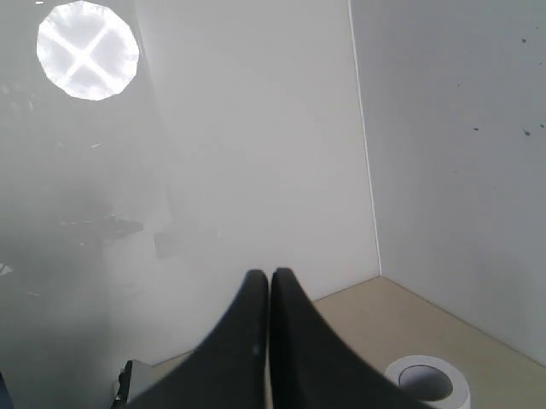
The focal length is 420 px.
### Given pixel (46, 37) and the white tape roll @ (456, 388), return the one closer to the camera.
white tape roll @ (456, 388)

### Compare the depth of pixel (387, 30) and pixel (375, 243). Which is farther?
pixel (375, 243)

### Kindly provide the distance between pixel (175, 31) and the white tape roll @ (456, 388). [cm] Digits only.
70.6

